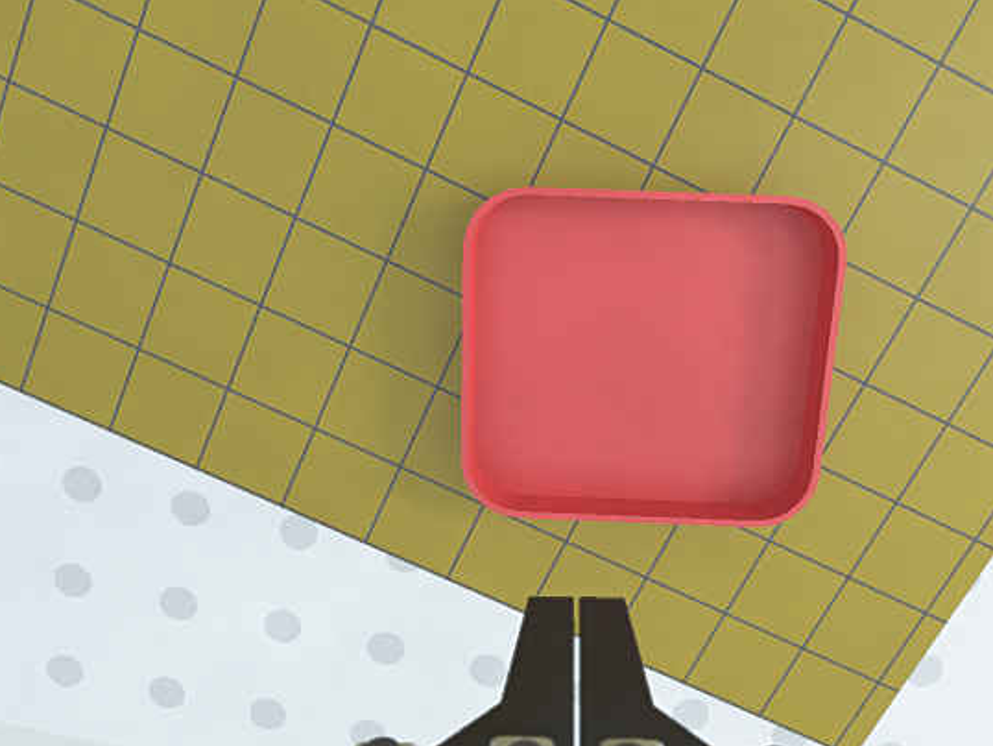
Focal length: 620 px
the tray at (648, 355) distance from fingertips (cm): 11.6
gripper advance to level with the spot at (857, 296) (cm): 11.7
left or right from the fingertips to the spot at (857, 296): right
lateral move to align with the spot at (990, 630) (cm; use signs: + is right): 14.8
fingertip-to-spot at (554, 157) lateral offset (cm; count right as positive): -0.7
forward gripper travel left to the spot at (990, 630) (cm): 11.6
